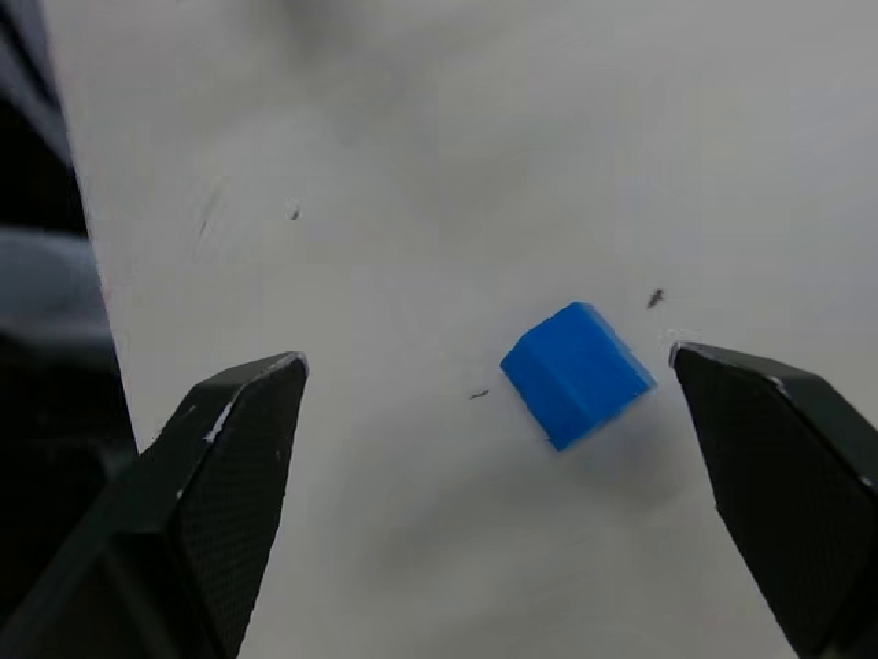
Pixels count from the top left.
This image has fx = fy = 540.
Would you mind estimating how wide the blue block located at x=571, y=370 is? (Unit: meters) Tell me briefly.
Edge to edge, the blue block located at x=571, y=370 spans 0.028 meters.

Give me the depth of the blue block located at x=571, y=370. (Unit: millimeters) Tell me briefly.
The distance from the camera to the blue block located at x=571, y=370 is 132 millimeters.

